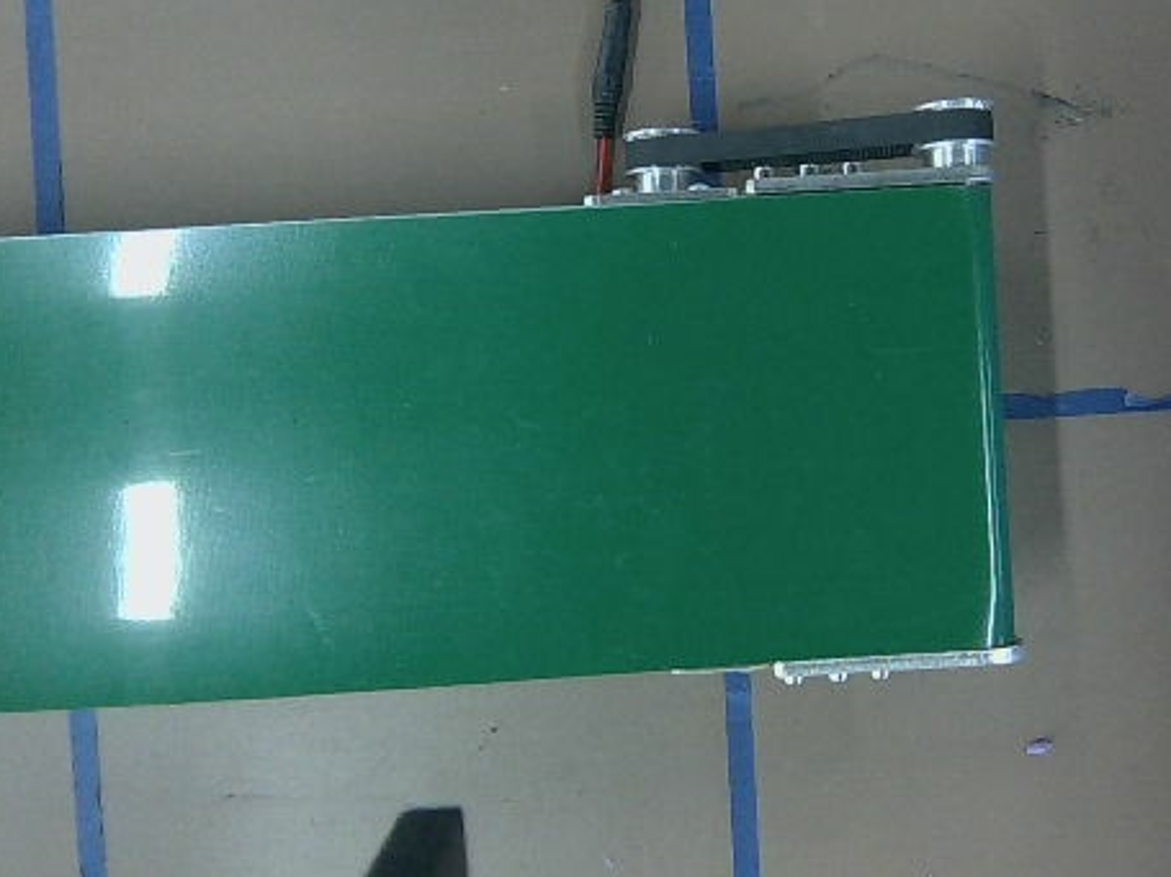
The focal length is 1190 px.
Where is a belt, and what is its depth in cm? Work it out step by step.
Position in the image: (420, 435)
Opposite edges: (433, 217), (459, 682)
Size in the image = √((459 - 433)² + (682 - 217)²) = 466 px
Real size ≈ 14.9 cm
Distance from the camera = focal length × real size / size in the image = 1190 × 14.9 / 466 = 38.0 cm
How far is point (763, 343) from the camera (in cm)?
38.4
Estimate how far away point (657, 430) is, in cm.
38.3
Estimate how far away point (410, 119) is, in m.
0.445
